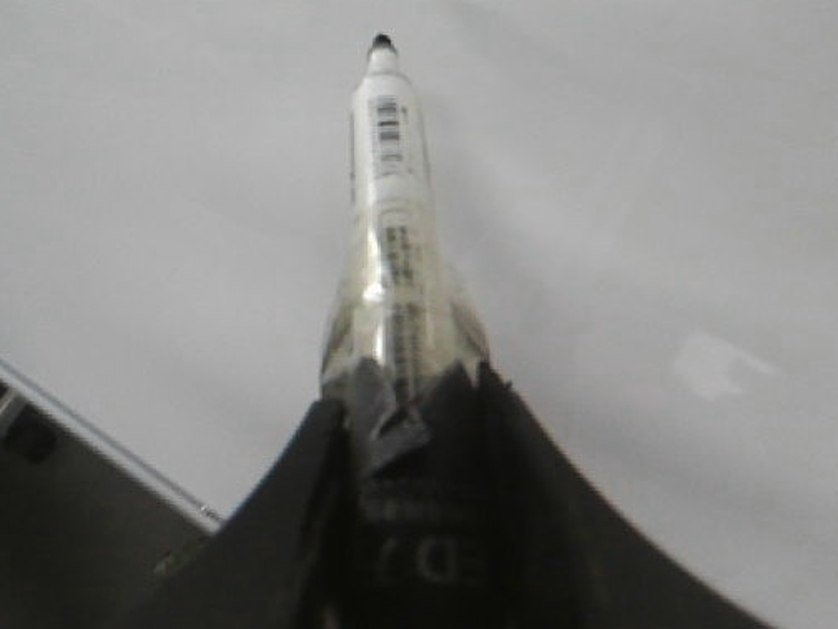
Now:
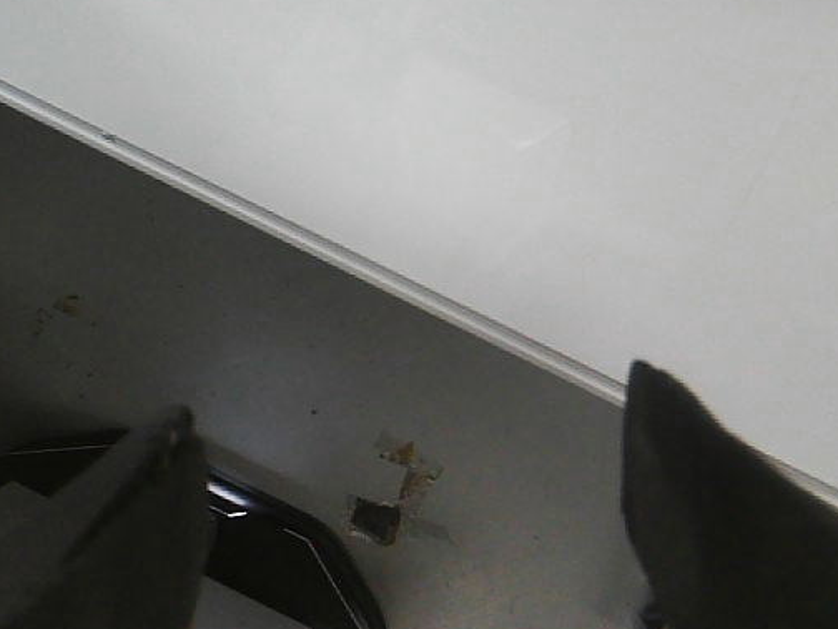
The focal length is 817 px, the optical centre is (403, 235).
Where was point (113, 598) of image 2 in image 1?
on the gripper
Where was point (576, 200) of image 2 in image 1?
out of view
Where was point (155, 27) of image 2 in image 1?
[267, 407]
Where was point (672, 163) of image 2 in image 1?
out of view
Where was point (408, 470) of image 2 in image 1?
out of view
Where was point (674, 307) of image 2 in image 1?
out of view
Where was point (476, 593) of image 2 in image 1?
out of view
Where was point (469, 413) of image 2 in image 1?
out of view
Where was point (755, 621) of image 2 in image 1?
on the gripper
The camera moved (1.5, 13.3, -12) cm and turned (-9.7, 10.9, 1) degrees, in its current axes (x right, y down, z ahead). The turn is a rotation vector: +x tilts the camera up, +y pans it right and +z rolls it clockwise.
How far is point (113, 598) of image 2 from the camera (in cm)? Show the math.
Same point in image 1: it moves with the camera, so can't triangulate
Depth by eye ≈ 8.3 cm
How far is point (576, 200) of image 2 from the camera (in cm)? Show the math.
Same point in image 1: out of view, so can't triangulate
Depth by eye ≈ 42.1 cm
